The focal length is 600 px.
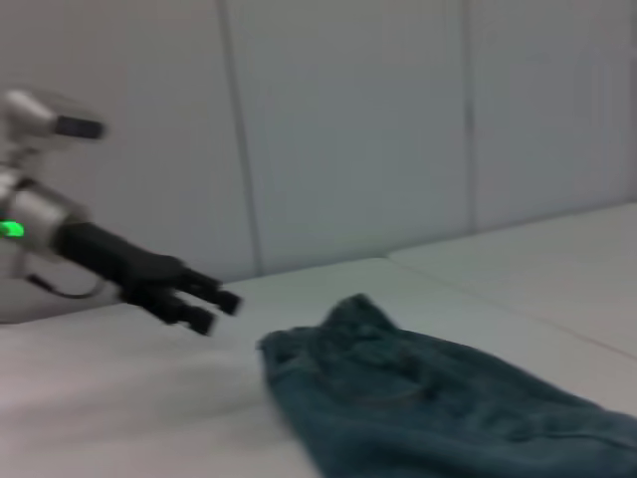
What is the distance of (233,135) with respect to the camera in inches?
31.21

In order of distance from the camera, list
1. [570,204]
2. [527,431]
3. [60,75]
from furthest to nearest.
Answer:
1. [570,204]
2. [60,75]
3. [527,431]

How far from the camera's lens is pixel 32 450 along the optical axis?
448mm

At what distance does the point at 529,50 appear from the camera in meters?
0.92

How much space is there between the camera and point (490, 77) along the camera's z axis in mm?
908

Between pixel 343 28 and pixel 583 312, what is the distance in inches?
18.42

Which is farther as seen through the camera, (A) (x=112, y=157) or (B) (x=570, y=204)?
(B) (x=570, y=204)

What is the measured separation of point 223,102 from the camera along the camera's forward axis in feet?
2.55

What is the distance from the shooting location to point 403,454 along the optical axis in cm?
38.1

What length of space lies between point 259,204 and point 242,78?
0.553 feet

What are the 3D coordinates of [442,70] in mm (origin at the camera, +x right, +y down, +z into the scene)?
(170, -247, 877)

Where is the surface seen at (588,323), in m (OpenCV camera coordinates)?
(0.263, 0.082, 0.606)

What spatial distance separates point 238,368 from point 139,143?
0.34 meters

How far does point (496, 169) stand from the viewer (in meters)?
0.96

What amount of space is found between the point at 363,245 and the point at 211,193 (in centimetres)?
24.5

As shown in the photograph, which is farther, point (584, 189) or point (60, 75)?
point (584, 189)

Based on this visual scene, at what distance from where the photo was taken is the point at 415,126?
2.904 ft

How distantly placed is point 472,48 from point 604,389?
574 millimetres

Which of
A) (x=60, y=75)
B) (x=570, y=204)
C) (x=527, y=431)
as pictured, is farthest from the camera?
(x=570, y=204)

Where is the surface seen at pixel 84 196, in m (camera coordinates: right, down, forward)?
(-0.297, -0.054, 0.748)

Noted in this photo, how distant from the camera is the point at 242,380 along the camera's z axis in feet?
1.76

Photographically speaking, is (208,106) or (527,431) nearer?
(527,431)

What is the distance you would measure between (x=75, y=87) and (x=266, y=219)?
11.36 inches
